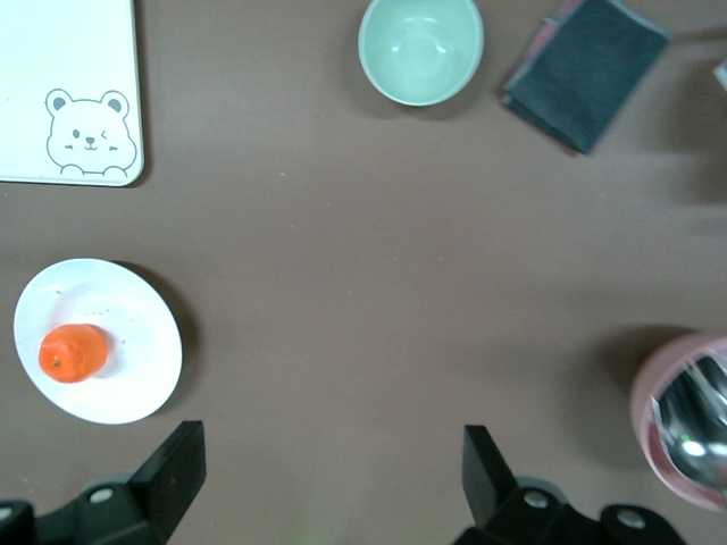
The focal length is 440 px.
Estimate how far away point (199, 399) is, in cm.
60.4
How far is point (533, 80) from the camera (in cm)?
46.2
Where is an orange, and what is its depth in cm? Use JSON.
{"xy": [74, 351], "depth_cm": 54.2}
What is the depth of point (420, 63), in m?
0.483
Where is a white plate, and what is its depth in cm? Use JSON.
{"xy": [97, 292], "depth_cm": 57.3}
